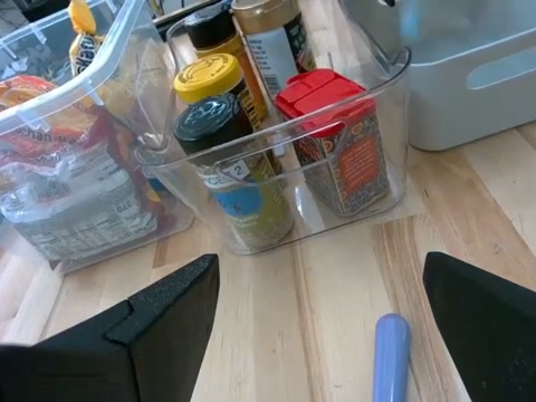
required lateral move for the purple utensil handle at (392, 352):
right
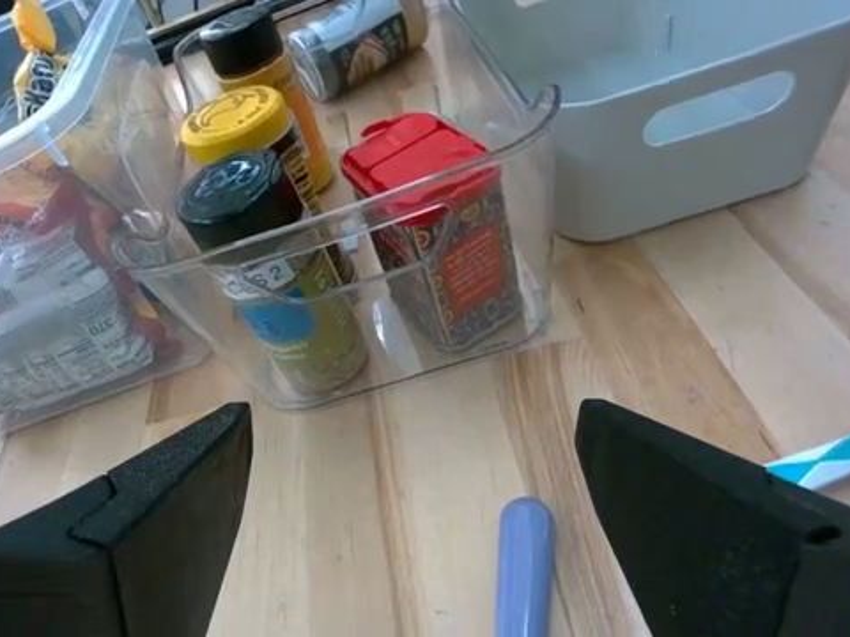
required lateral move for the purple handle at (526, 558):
right
